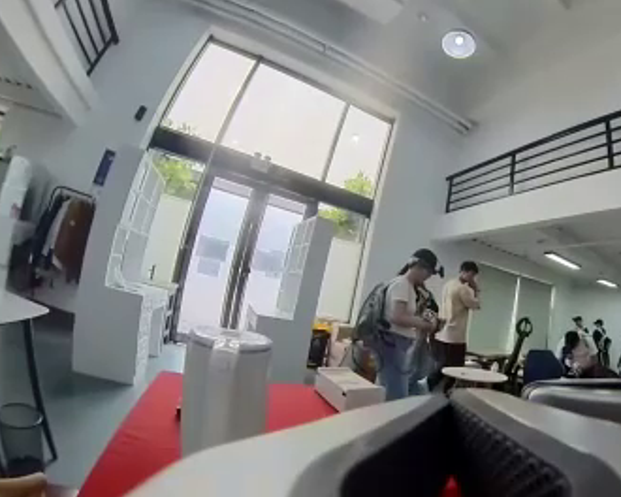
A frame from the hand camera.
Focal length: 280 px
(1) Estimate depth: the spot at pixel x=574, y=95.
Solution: The spot at pixel x=574, y=95 lies at roughly 2.18 m from the camera.
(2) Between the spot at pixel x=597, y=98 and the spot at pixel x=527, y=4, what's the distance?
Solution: The actual distance between the spot at pixel x=597, y=98 and the spot at pixel x=527, y=4 is close to 1.66 m.
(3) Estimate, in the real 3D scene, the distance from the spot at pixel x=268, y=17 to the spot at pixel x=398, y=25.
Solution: The spot at pixel x=268, y=17 and the spot at pixel x=398, y=25 sit about 1.82 m from each other.
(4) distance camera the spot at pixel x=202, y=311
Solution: Relative to the camera, the spot at pixel x=202, y=311 sits at a depth of 3.66 m.
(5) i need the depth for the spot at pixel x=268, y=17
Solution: The spot at pixel x=268, y=17 lies at roughly 3.39 m from the camera.
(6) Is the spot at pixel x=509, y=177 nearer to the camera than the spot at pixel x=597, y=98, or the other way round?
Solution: Out of the spot at pixel x=597, y=98 and the spot at pixel x=509, y=177, closest to the camera is the spot at pixel x=597, y=98.
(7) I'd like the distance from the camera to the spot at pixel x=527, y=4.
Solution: The spot at pixel x=527, y=4 is at a depth of 2.28 m.
